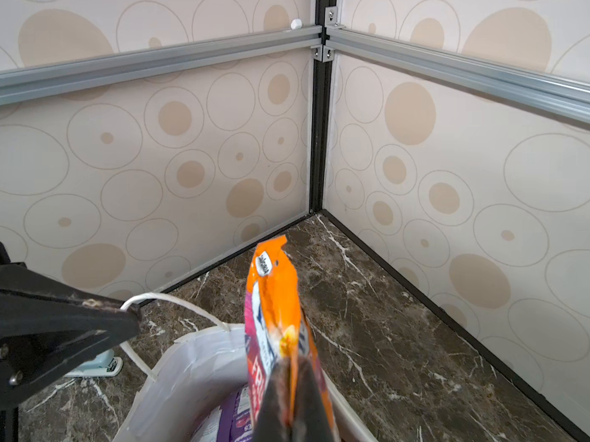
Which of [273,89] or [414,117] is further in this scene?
[273,89]

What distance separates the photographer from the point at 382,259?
28.19 inches

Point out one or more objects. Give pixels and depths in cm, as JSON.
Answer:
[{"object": "purple packet", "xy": [225, 427], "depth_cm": 28.4}]

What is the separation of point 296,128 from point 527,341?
1.959 feet

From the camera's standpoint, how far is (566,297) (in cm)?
42.5

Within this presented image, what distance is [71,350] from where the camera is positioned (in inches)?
6.88

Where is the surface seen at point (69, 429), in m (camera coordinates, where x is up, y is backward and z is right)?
(-0.310, -0.453, -0.358)

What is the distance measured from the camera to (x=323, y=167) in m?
0.77

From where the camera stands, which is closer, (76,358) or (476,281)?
(76,358)

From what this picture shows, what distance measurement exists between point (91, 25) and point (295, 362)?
1.609 ft

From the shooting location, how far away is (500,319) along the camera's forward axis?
525mm

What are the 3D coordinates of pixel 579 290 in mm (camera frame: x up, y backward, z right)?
(-92, -408, 403)

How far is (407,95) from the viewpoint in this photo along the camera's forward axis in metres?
0.50

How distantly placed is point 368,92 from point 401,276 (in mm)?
395

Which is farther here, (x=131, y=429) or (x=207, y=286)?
(x=207, y=286)

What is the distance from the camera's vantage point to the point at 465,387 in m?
0.50

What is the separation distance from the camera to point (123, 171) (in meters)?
0.50

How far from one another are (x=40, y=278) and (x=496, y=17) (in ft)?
1.74
